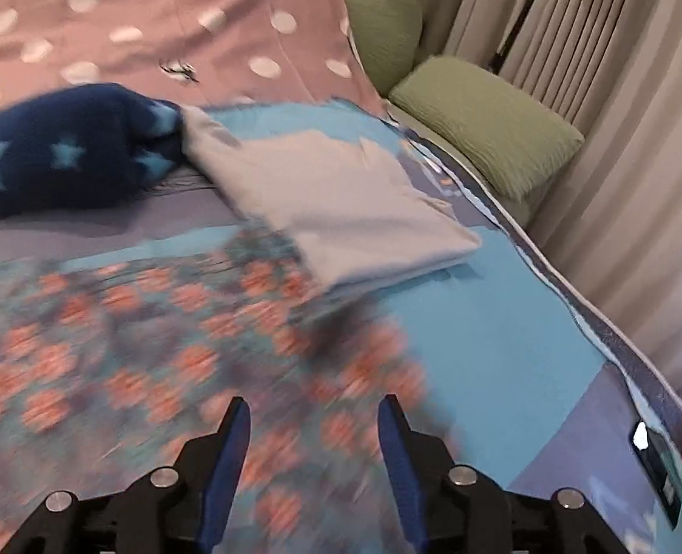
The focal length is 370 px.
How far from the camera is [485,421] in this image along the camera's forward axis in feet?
0.695

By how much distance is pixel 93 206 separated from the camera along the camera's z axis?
241mm

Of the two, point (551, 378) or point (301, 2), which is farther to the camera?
point (301, 2)

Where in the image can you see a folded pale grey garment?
(339, 209)

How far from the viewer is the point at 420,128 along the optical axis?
3.131ft

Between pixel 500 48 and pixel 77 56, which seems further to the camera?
pixel 500 48

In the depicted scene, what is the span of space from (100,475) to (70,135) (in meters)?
0.221

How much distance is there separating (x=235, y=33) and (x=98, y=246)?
746mm

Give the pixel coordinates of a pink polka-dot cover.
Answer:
(108,20)

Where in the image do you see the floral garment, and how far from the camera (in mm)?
(175, 378), 165 mm

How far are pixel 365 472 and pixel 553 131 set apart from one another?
92.1 centimetres

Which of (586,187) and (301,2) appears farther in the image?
(586,187)

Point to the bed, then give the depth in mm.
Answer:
(515, 354), 286 mm

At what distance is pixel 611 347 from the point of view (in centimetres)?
46.5

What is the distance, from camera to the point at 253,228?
10.15 inches

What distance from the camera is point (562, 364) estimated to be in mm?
335

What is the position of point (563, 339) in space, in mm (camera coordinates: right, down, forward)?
(263, 67, 378)

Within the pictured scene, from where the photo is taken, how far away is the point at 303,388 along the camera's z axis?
0.181 metres

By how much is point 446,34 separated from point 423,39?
94 millimetres

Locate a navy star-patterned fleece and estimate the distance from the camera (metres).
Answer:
(36, 160), 0.195 metres

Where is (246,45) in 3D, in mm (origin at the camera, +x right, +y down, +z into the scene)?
(-206, -539, 722)

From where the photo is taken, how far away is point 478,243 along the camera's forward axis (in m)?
0.363
